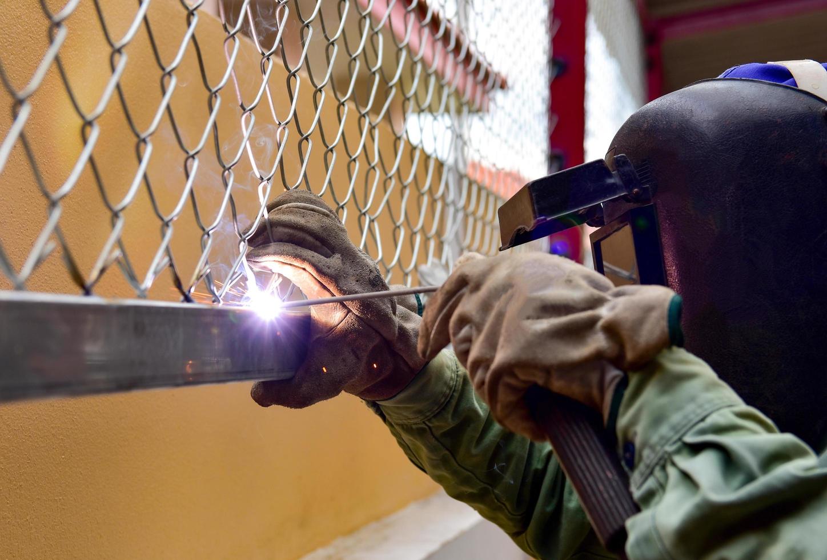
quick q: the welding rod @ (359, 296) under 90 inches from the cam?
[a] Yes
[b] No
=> [a]
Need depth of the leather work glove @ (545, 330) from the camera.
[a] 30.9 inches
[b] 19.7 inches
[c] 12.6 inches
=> [a]
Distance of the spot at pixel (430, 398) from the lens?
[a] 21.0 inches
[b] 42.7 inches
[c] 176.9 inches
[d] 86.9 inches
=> [b]
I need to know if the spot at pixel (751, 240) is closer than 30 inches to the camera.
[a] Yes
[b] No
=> [b]
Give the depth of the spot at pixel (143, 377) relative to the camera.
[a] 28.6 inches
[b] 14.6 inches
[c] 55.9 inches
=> [a]
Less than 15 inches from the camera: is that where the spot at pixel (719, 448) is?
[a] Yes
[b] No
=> [b]
